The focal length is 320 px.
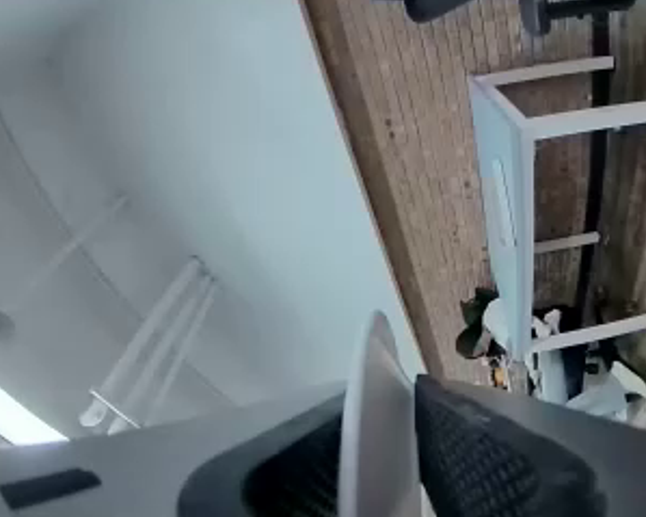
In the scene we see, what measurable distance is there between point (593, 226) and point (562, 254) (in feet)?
0.95

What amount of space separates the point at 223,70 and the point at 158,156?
0.76m

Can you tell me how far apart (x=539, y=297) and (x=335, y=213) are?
5.521ft

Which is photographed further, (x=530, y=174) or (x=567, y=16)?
(x=530, y=174)

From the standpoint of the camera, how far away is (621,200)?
1.28 meters

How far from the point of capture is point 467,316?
2.13 meters

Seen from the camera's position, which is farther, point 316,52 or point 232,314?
point 232,314

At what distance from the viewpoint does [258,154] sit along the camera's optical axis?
1.80 meters

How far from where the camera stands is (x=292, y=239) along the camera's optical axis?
2.14 m

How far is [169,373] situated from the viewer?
2.05 meters

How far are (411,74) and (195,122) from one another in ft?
3.99

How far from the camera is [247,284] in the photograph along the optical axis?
2.55 m

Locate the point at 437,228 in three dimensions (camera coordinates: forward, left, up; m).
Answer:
(1.983, -0.725, 0.187)

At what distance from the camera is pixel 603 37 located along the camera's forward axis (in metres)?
0.98

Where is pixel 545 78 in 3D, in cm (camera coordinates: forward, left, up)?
(122.8, -108.5, 90.1)

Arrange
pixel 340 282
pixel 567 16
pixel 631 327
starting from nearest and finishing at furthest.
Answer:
pixel 567 16, pixel 631 327, pixel 340 282

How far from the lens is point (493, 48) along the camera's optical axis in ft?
4.00

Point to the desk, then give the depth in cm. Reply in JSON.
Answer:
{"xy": [504, 178], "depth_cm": 94.8}
